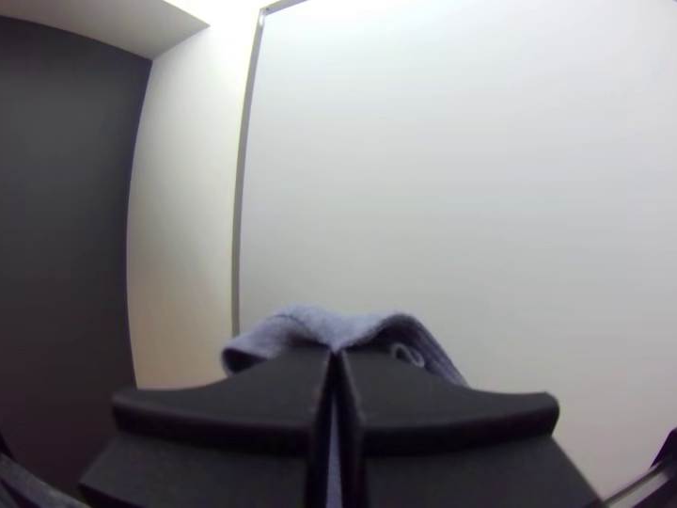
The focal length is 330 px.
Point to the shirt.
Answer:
[329, 325]

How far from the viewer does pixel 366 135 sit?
0.57 meters

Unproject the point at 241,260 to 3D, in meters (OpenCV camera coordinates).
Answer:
(-0.218, 0.013, 0.704)

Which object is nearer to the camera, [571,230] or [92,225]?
[571,230]

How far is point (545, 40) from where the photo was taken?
0.40 meters

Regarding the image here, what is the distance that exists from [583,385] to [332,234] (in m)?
0.52

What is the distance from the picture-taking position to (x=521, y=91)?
43.1 cm

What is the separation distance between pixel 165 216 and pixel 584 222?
0.99 metres

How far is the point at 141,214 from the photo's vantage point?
0.92m

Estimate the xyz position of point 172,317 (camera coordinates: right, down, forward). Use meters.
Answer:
(-0.472, 0.179, 0.827)

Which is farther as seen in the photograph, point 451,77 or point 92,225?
point 92,225

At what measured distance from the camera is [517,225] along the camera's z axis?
0.44 meters

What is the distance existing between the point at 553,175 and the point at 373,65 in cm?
39.2

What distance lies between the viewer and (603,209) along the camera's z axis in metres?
0.37

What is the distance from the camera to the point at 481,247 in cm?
46.9

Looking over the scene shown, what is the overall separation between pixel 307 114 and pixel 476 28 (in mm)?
388

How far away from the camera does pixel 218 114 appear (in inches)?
29.48

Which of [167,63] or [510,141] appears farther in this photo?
[167,63]
